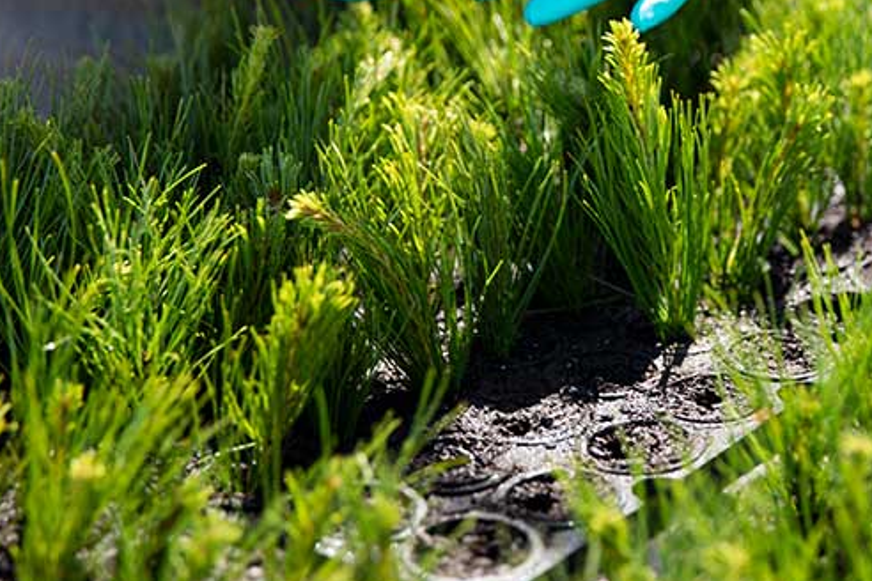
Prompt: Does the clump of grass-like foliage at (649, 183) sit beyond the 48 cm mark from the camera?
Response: Yes.

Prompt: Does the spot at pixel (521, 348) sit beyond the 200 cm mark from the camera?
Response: No.

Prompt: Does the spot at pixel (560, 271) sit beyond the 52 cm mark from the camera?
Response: Yes.

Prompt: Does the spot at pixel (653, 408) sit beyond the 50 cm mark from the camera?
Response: Yes.

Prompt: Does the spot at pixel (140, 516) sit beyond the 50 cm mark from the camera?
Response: Yes.

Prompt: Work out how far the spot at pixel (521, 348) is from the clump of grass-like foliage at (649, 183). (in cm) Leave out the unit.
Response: 10

